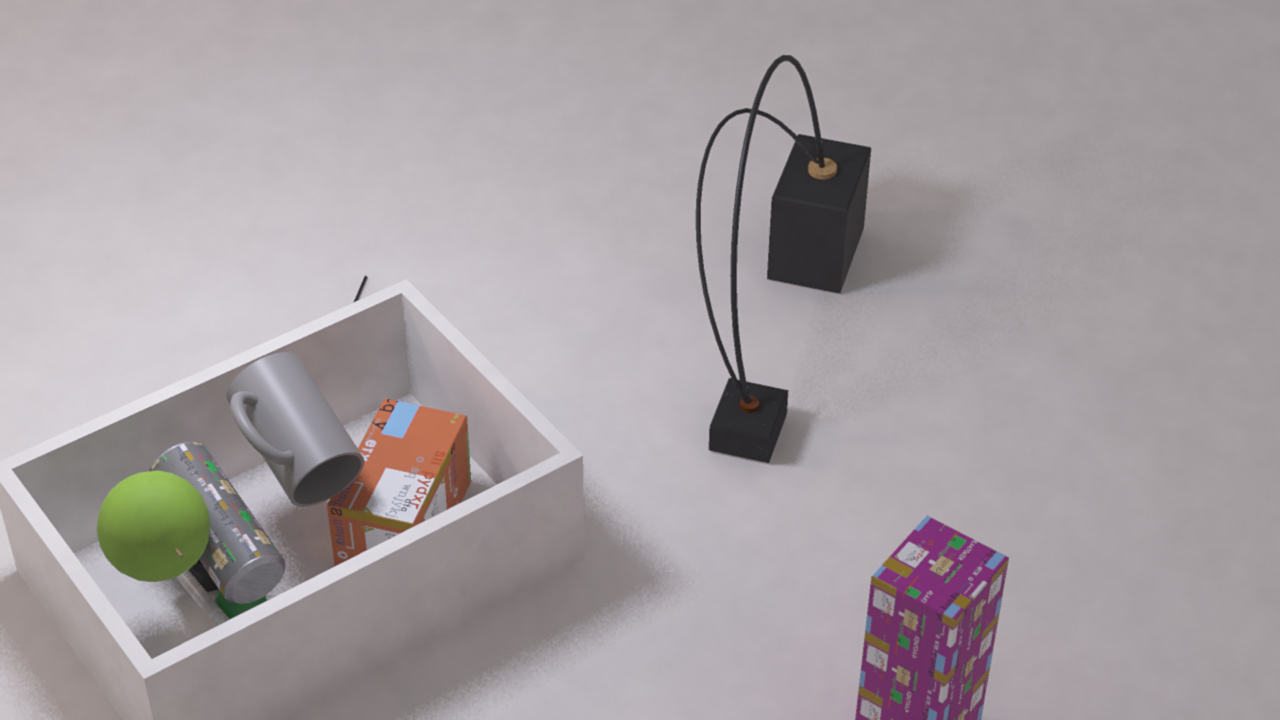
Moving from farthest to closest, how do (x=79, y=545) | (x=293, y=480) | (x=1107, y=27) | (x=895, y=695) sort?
(x=1107, y=27), (x=79, y=545), (x=293, y=480), (x=895, y=695)

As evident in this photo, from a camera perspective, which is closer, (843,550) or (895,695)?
(895,695)

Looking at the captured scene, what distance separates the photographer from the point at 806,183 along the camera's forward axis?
2.053 m

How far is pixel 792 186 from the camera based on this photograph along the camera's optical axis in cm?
204.9

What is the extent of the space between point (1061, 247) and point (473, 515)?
70.9 cm

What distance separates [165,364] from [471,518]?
43.0cm

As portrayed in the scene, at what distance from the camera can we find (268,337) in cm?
204.5

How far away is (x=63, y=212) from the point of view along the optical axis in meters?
2.174

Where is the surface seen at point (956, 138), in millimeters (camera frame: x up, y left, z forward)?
(222, -317, 2269)

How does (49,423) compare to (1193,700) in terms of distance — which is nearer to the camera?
(1193,700)

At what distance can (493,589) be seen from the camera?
1.797 metres

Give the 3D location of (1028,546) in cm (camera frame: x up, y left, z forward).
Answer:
(-15.3, -32.0, 186.3)

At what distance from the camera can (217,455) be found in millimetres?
1885

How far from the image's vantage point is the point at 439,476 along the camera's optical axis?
1.812 m

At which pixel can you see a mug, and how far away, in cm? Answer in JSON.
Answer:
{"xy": [294, 429], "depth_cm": 174.2}

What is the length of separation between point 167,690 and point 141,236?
2.120ft

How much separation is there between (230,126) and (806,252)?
0.615 metres

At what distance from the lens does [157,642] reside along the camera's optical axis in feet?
5.835
